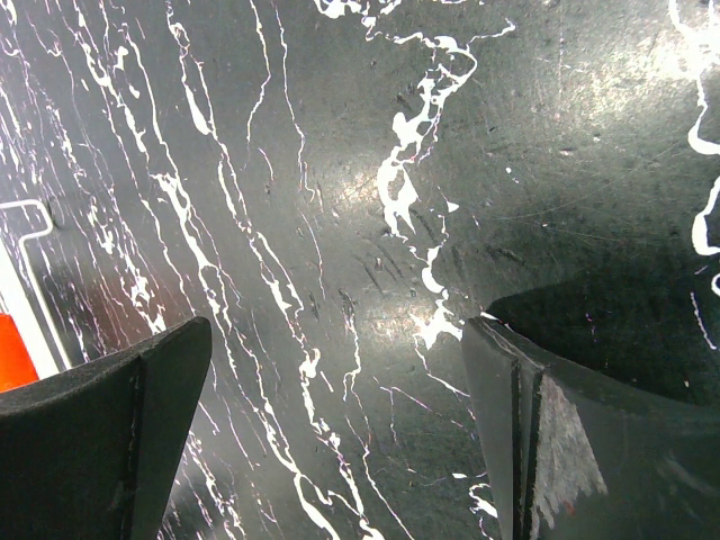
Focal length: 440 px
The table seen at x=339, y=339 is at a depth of 20 cm.
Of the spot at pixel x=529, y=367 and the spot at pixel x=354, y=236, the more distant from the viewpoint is the spot at pixel x=354, y=236.
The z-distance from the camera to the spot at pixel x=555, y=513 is 8 cm.
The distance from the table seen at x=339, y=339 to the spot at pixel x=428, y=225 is 7 cm.
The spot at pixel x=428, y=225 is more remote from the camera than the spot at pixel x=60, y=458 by 7 cm.
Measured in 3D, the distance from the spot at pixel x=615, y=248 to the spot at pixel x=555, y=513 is 7 cm.
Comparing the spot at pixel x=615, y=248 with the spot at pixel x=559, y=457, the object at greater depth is the spot at pixel x=615, y=248.
